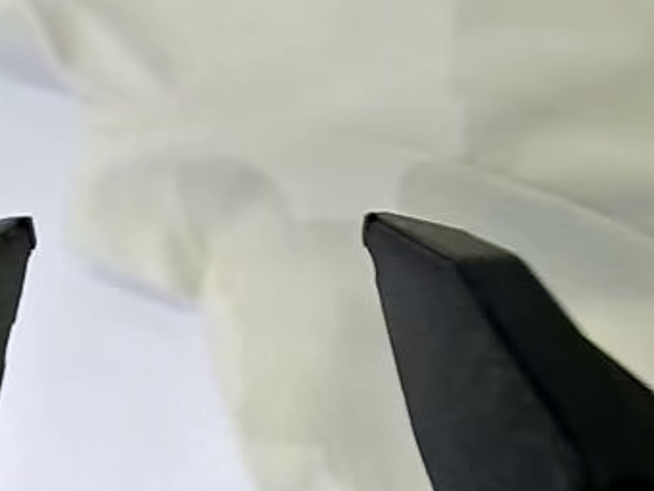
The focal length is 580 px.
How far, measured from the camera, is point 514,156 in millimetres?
141

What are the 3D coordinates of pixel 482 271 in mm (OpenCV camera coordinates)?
(18, 3, 72)

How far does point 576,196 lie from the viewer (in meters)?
0.14

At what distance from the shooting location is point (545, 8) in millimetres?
139

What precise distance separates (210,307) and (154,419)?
1.29 inches

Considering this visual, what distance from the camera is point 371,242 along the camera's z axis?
0.10 metres

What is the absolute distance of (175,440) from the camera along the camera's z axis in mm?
149

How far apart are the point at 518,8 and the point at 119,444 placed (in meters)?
0.15

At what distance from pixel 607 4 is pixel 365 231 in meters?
0.08

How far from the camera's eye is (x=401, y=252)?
8.7cm

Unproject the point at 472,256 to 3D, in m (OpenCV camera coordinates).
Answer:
(0.017, 0.001, 0.074)

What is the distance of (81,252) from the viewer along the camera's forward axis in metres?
0.16

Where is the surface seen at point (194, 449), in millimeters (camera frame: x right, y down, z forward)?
(-34, 53, 148)

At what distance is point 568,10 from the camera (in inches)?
5.44

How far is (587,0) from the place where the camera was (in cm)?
13.8

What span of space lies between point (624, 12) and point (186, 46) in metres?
0.10

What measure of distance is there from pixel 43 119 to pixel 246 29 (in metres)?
0.07

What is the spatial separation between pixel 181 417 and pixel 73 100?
95mm
